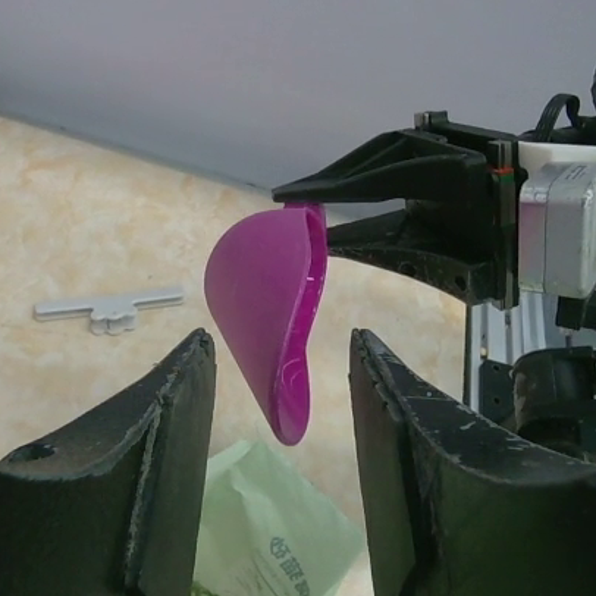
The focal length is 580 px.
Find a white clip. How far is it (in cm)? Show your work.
Location: (113, 313)
Opposite edges: (107, 296), (112, 334)
Size in pixels = √((112 − 107)² + (334 − 296)²) = 38 px
Physical size ≈ 3.9 cm
Depth = focal length × physical size ÷ size in pixels = 580 × 3.9 ÷ 38 = 59.5 cm
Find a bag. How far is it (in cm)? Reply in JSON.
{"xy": [276, 545], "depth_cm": 31.0}
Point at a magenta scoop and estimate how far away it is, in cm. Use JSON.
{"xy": [266, 266], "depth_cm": 19.1}
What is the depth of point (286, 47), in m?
0.641
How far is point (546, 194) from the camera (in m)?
0.205
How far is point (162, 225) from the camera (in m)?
0.673
